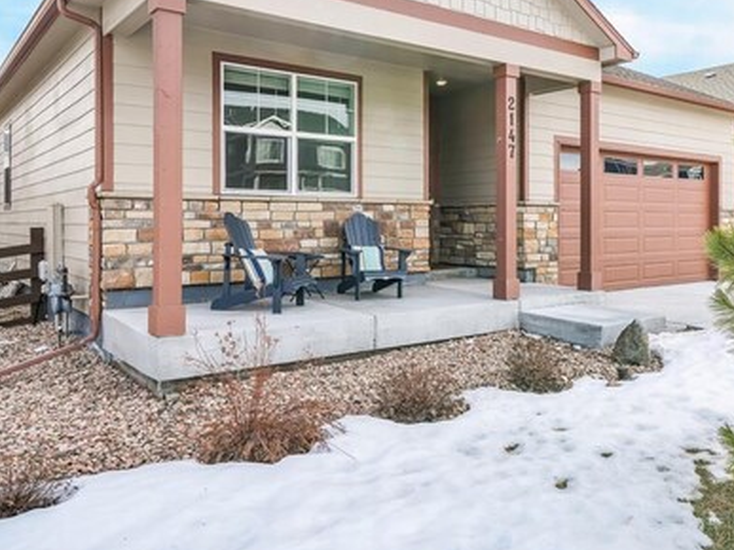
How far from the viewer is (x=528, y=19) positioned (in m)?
6.41

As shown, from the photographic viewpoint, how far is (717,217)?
10.1 meters

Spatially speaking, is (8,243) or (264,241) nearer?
(264,241)

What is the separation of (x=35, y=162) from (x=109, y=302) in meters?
4.12

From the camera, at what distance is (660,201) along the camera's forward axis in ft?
31.0

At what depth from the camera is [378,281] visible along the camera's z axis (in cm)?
652

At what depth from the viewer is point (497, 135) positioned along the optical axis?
6318 millimetres

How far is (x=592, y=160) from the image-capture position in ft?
22.5

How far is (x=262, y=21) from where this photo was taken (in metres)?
5.58

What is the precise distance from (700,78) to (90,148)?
53.1 ft

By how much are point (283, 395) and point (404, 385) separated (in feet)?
2.70

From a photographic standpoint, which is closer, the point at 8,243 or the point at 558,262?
the point at 558,262

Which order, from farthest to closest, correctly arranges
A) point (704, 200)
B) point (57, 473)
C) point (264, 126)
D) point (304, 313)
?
1. point (704, 200)
2. point (264, 126)
3. point (304, 313)
4. point (57, 473)

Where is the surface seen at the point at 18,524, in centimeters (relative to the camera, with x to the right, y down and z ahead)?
(-140, 100, 282)

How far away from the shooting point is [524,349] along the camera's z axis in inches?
199

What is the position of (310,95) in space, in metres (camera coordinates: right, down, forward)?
(-0.62, -2.01, 6.82)

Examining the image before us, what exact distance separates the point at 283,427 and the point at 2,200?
10042 millimetres

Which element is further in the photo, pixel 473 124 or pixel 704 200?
pixel 704 200

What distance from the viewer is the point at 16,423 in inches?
169

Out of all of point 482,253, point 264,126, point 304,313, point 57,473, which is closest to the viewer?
point 57,473

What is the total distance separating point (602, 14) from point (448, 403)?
5039 mm

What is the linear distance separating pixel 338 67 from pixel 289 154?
3.86 ft

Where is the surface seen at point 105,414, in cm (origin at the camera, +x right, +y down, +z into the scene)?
(-168, 89, 437)
